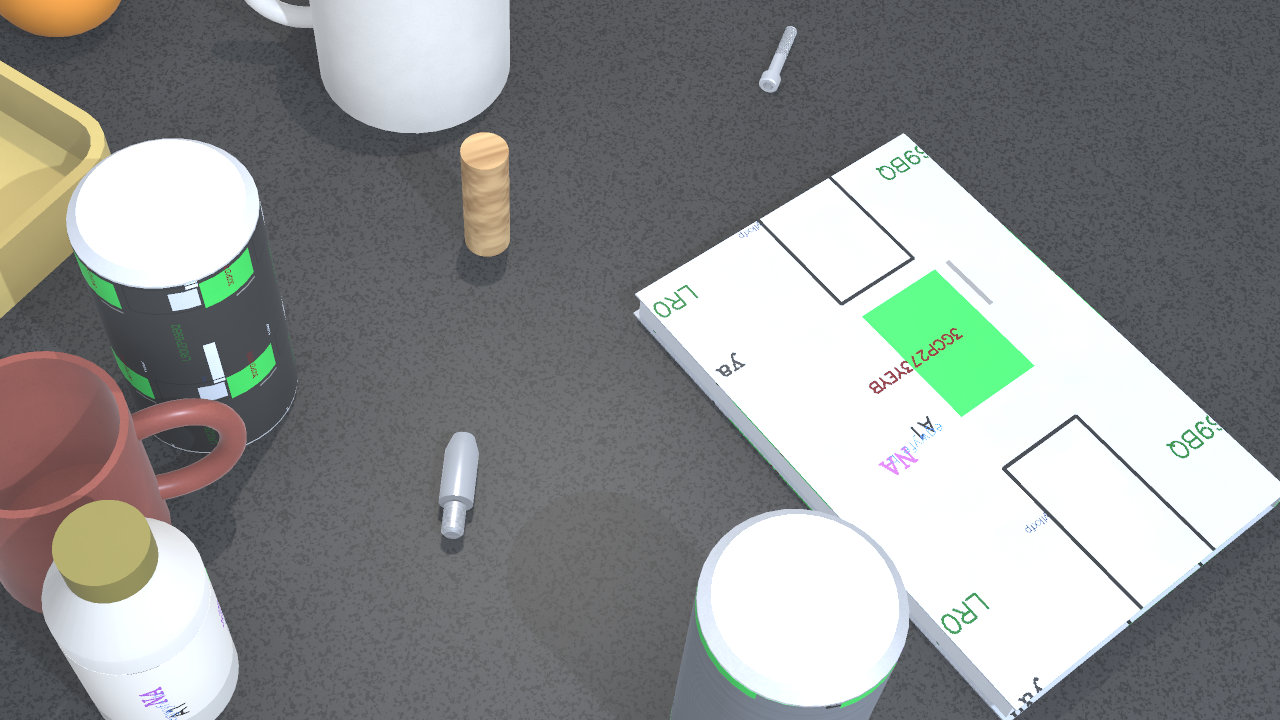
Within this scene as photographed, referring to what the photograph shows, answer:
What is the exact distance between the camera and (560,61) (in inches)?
30.50

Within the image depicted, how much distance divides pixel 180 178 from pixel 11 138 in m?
0.201

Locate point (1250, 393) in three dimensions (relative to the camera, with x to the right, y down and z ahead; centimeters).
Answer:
(26.2, 1.4, 69.4)

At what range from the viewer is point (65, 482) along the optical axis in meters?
0.633

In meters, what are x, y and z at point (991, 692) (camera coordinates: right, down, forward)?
(0.132, 0.125, 0.605)

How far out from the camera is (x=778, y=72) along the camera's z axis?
77.1cm

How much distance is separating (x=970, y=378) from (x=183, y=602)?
0.329 metres

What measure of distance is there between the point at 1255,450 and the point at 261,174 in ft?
1.470

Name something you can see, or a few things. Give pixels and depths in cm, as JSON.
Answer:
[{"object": "cylinder", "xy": [485, 193], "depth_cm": 67.2}]

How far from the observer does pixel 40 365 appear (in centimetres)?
57.7

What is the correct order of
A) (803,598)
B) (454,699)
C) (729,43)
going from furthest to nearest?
(729,43), (454,699), (803,598)

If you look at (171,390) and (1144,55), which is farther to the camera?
(1144,55)

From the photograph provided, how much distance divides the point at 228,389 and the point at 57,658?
0.383 ft

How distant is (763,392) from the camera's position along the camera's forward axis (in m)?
0.661

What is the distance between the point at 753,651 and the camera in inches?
19.08

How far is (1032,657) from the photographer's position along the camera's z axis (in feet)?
1.984

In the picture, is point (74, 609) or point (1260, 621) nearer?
point (74, 609)

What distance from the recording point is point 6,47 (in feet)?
2.490
